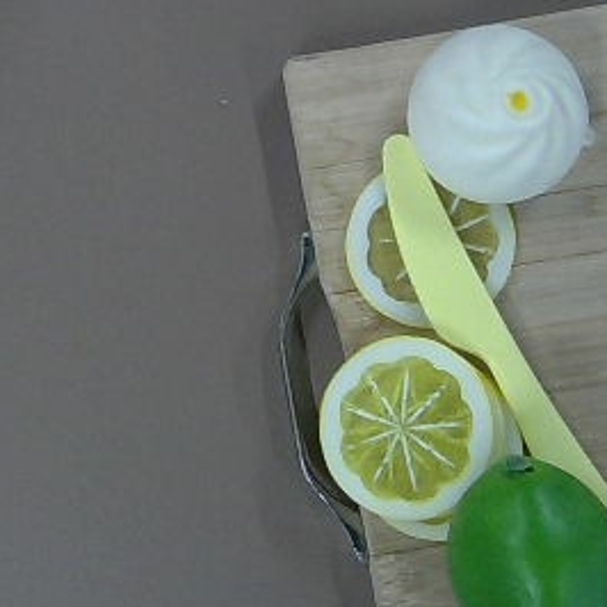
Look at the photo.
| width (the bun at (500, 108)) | 5.8 centimetres |
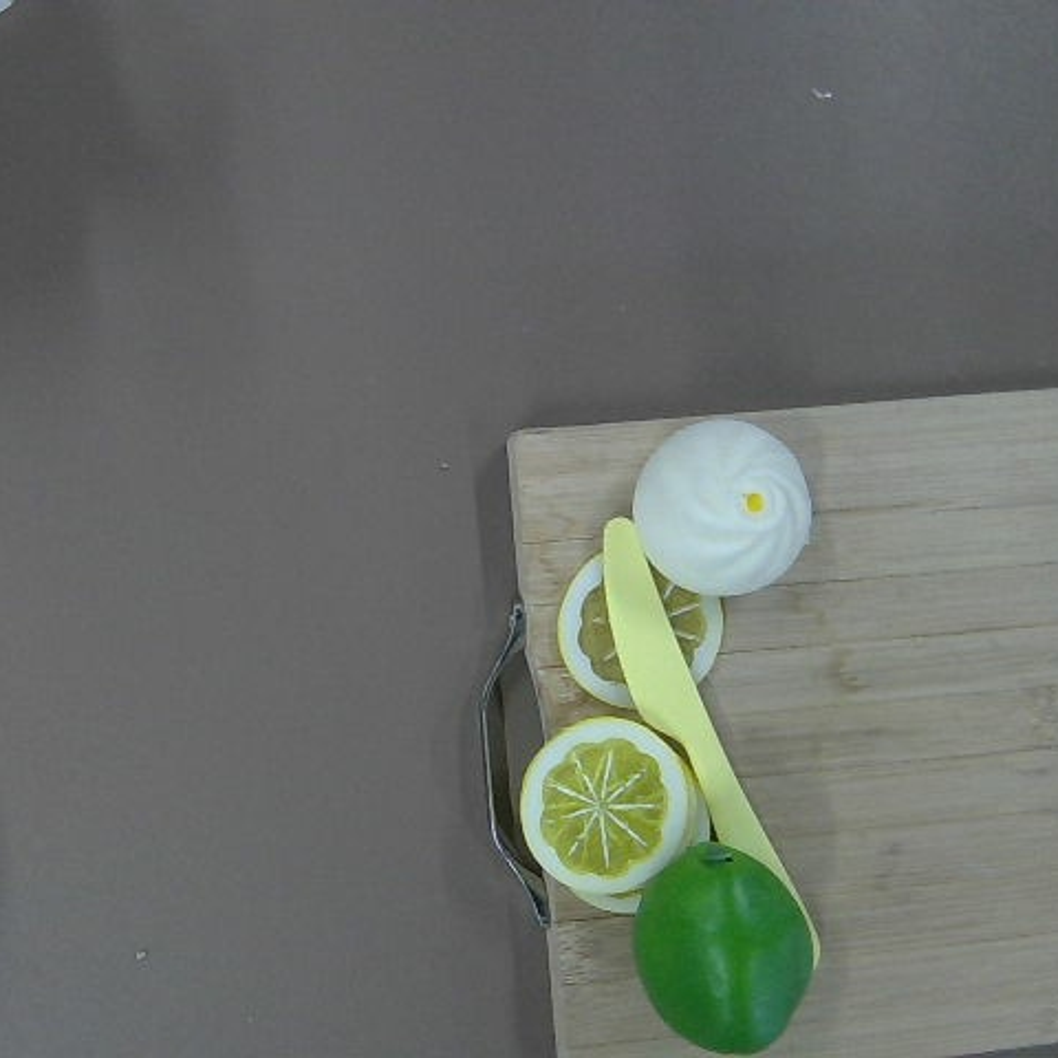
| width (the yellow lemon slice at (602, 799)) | 6.0 centimetres |
